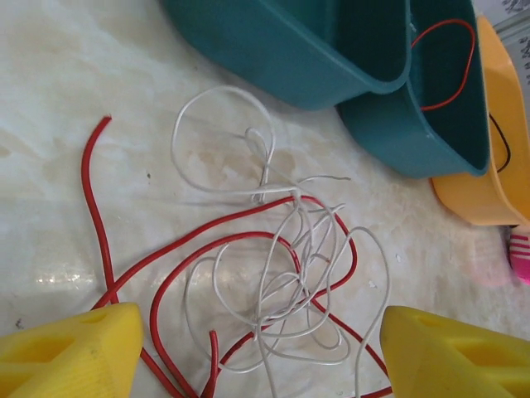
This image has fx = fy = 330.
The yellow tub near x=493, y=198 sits 32.0cm from the camera.
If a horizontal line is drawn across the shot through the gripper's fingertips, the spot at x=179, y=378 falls below it.
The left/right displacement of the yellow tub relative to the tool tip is 23.1cm to the right.
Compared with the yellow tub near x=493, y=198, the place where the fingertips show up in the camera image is lower.
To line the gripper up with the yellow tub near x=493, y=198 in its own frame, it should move 23.1cm to the right and 6.6cm down.
